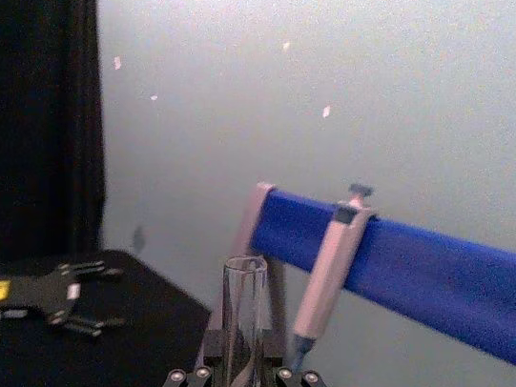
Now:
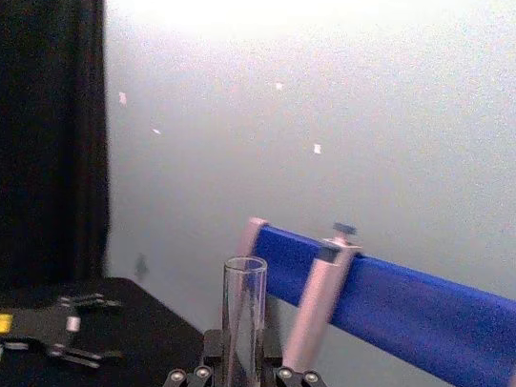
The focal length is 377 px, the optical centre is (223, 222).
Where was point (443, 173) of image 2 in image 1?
[460, 135]
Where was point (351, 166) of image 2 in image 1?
[362, 129]
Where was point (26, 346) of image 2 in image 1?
[25, 314]
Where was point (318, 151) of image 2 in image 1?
[328, 113]
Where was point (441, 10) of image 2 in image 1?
out of view
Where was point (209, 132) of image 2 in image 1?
[210, 97]
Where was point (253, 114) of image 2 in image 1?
[257, 77]
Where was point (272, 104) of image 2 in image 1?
[278, 65]
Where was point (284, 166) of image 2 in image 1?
[290, 131]
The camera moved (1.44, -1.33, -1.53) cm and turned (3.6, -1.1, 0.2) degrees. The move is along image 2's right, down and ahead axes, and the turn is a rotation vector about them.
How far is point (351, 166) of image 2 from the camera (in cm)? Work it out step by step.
Same point in image 1: (362, 129)
Lens distortion: small
Corrected for the turn = (362, 129) rotated by (-3.6, 1.1, -0.2) degrees = (368, 153)
Disparity in x = 368 − 351 = 17 px
Pixels from centre = 368 − 223 = 145 px
Depth = (focal length × move right − pixels from centre × move ahead) ÷ disparity = (377 × 1.44 − 145 × (-1.53)) ÷ 17 = (542.88 − (-221.85)) ÷ 17 = 764.73 ÷ 17 = 45.0 cm
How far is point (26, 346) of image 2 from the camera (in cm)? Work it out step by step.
Same point in image 1: (25, 314)
Lens distortion: small
Corrected for the turn = (25, 314) rotated by (-3.6, 1.1, -0.2) degrees = (31, 339)
Disparity in y = 339 − 346 = -7 px, too small to triangulate
Depth ≈ 40.4 cm
